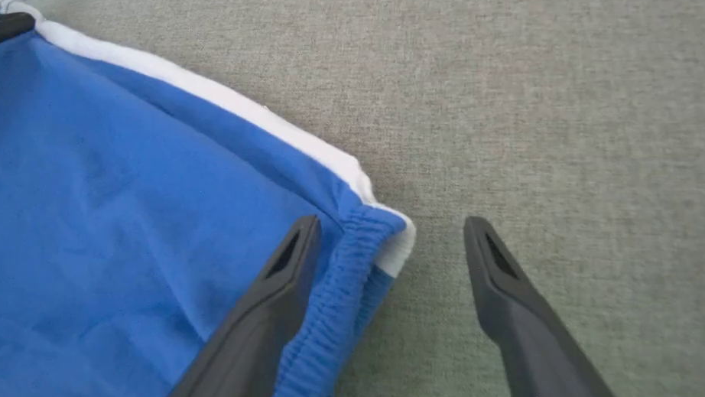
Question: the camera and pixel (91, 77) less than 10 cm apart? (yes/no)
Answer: No.

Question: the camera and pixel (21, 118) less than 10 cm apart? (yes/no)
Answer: No.

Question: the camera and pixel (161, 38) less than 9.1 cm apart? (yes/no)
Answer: No.

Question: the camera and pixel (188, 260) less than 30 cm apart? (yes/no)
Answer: Yes.

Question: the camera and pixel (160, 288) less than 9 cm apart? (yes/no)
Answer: No.

